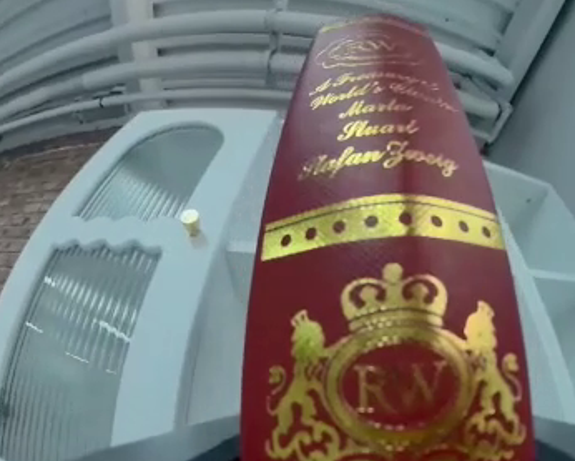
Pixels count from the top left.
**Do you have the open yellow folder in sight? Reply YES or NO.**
NO

**I want to know how far pixel (220, 218) is from the thick red book @ (383, 335). No need to be exact. Use a full sentence.**
The distance of pixel (220, 218) from the thick red book @ (383, 335) is about 26cm.

**how far apart pixel (183, 248) and pixel (494, 310)
No need to be exact. Use a full sentence.**
In the real scene, pixel (183, 248) and pixel (494, 310) are separated by 27cm, point to point.

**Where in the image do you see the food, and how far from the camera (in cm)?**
The camera can't see the food from here.

**Estimate how far from the lens pixel (220, 230) is. No need to be exact. Tell me briefly.**
The distance between the lens and pixel (220, 230) is 28cm.

